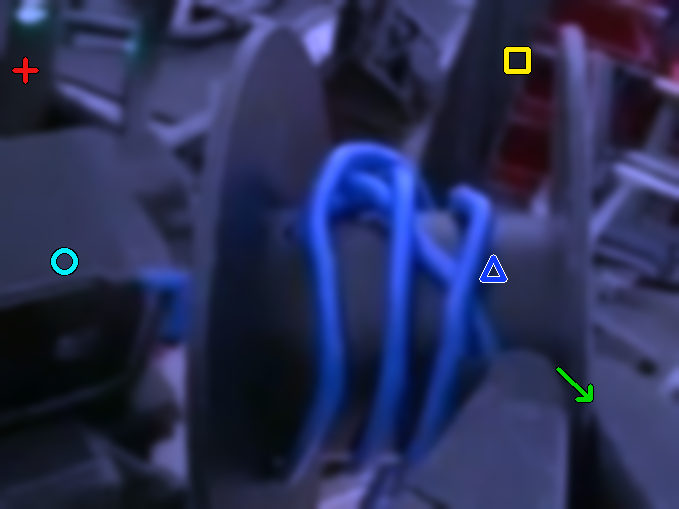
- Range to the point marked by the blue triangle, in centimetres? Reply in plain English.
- The picture puts the point marked by the blue triangle at a depth of 12.1 centimetres.
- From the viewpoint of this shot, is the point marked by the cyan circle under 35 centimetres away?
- Yes.
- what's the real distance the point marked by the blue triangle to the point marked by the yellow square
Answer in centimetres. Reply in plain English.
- The distance from the point marked by the blue triangle to the point marked by the yellow square is 478.0 centimetres.
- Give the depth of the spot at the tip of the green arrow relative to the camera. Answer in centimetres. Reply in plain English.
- The distance between the lens and the spot at the tip of the green arrow is 9.3 centimetres.
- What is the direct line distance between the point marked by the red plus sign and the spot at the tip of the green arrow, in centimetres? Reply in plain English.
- As the crow flies, the point marked by the red plus sign to the spot at the tip of the green arrow is 18.8 centimetres.
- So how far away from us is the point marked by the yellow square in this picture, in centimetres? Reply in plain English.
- Judging by eye, the point marked by the yellow square is 476.4 centimetres from the camera.
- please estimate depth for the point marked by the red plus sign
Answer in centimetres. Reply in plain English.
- The distance from the camera to the point marked by the red plus sign is 25.0 centimetres.
